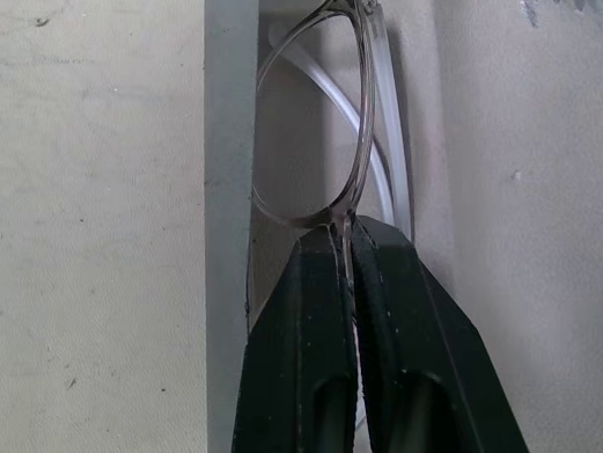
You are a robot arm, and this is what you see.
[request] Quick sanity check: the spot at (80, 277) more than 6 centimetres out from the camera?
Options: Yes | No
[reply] Yes
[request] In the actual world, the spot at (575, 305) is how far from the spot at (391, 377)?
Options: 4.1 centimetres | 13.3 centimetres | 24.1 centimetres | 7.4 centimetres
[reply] 7.4 centimetres
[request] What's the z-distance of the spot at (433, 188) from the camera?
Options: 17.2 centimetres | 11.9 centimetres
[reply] 11.9 centimetres
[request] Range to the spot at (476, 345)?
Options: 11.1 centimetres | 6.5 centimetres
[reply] 6.5 centimetres
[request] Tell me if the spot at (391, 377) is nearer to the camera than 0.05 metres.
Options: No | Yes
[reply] No
